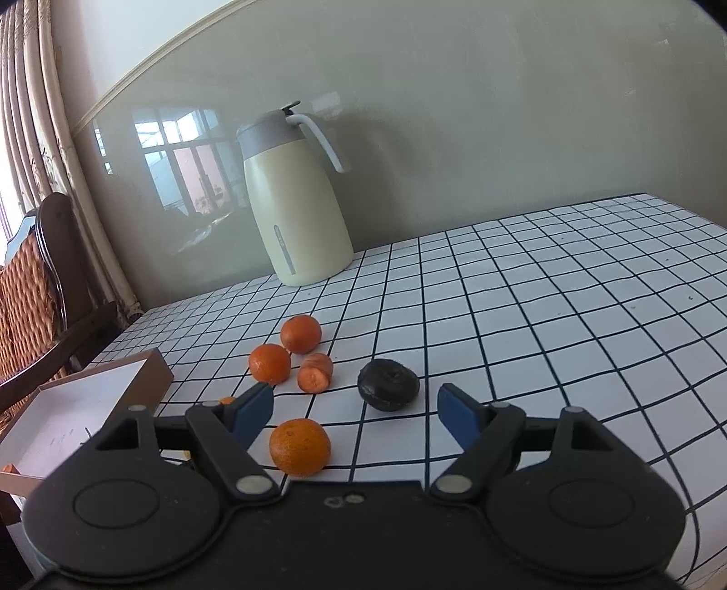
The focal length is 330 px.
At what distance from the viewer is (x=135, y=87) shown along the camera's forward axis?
1.722 feet

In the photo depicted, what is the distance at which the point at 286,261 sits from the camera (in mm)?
507

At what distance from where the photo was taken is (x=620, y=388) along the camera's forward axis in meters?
0.169

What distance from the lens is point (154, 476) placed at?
2.04 inches

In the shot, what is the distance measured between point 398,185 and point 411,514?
1.883ft

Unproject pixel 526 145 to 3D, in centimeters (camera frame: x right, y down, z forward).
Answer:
(29.6, -28.2, 48.8)

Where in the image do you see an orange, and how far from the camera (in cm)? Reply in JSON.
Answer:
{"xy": [300, 446], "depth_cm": 19.2}

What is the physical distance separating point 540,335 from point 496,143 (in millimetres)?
402

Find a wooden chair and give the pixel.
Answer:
(41,291)

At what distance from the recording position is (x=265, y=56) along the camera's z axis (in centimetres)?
48.2

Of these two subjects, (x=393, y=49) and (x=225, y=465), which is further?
(x=393, y=49)

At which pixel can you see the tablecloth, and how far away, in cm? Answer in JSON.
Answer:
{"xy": [568, 309], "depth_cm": 26.4}

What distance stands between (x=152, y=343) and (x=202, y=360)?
201 millimetres

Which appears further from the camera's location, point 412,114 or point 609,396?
point 412,114

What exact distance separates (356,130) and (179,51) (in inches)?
17.21

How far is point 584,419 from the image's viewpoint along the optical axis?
74 millimetres

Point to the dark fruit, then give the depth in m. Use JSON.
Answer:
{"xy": [387, 385], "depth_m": 0.225}

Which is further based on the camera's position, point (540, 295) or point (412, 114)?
point (412, 114)

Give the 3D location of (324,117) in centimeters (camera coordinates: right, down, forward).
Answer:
(-5.6, -33.2, 52.7)

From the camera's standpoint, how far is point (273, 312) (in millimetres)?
473

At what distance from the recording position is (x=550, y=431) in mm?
77
